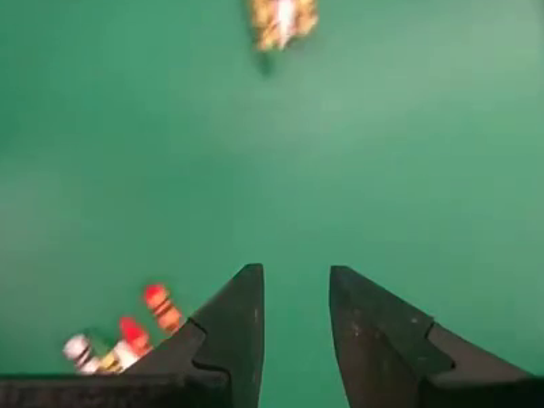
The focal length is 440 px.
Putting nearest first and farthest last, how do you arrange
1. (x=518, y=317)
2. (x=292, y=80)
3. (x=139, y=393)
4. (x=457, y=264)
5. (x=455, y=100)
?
1. (x=139, y=393)
2. (x=292, y=80)
3. (x=455, y=100)
4. (x=457, y=264)
5. (x=518, y=317)

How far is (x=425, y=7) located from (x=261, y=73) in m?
0.092

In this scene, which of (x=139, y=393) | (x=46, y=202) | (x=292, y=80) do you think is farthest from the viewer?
(x=292, y=80)

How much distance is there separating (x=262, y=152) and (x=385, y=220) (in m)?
0.081

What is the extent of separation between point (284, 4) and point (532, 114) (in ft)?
0.531

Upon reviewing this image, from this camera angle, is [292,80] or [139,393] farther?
[292,80]

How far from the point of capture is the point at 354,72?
0.220 m

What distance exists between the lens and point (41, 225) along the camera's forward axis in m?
0.192

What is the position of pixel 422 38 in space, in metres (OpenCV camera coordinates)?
(0.077, -0.085, 0.226)

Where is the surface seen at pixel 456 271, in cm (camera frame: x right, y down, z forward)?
(11.1, 4.1, 26.7)

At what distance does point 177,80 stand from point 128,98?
23mm

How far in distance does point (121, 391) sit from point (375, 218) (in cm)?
21.9

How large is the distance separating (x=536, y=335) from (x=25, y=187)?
12.70 inches

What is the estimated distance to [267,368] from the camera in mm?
243

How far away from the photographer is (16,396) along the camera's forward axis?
34mm

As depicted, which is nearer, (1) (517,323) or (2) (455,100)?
(2) (455,100)

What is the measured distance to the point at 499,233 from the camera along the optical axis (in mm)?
270

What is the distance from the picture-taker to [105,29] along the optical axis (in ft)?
0.598

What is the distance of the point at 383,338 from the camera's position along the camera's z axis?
0.240 feet

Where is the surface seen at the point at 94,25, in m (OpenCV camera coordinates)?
(-0.074, -0.075, 0.181)

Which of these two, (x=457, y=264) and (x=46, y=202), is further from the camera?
(x=457, y=264)

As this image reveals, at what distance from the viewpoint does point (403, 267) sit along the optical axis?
255mm

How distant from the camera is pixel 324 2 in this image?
0.207m
